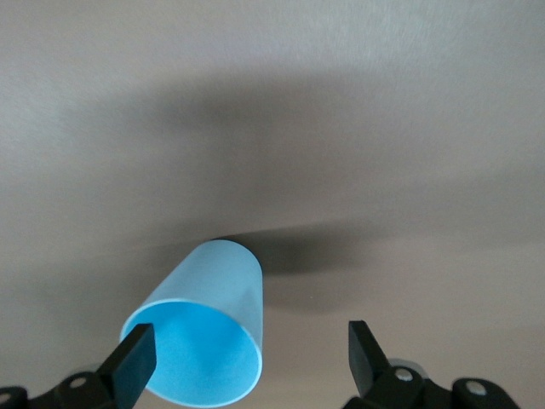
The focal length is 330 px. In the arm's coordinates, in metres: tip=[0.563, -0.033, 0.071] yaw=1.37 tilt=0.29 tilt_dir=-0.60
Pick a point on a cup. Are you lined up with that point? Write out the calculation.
Cup: at (203, 341)
Spot straight below the gripper: (253, 324)
Gap right in the picture ≈ -0.043 m
Gap up in the picture ≈ -0.054 m
Picture right, in the arm's axes = (cos(yaw), sin(yaw)) = (cos(1.37), sin(1.37)) = (0.199, 0.980)
Picture up, in the arm's axes = (-sin(yaw), cos(yaw)) = (-0.980, 0.199)
Move = gap right × picture right + gap up × picture up = -0.043 × (0.199, 0.980) + (-0.054) × (-0.980, 0.199) = (0.044, -0.053) m
Target = tip + move = (0.563, -0.033) + (0.044, -0.053) = (0.607, -0.086) m
Distance to move = √(0.044² + (-0.053)²) = 0.069 m
Lined up (within 0.02 m)? 0.069 ≥ 0.02, so no
